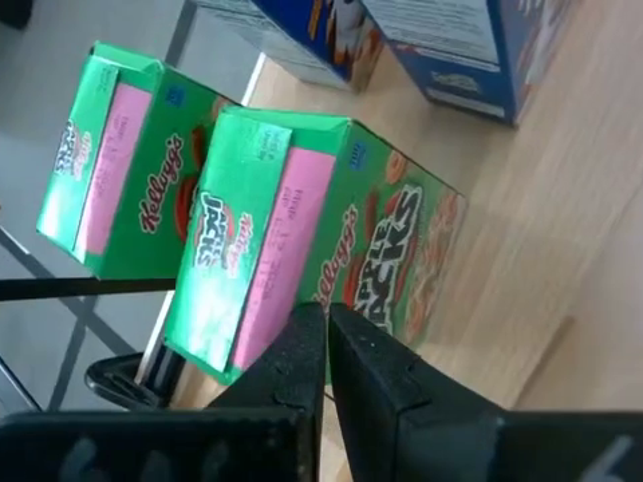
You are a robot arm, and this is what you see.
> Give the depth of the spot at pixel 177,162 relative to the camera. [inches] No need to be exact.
About 6 inches.
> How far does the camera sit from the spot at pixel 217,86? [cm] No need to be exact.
About 137 centimetres.
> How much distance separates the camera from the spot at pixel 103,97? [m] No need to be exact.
0.13 metres from the camera.
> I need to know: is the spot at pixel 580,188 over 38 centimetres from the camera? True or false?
false
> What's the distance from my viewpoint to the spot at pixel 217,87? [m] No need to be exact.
Estimated at 1.37 metres.
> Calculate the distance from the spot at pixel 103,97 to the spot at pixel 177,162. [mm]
Looks like 30 millimetres.
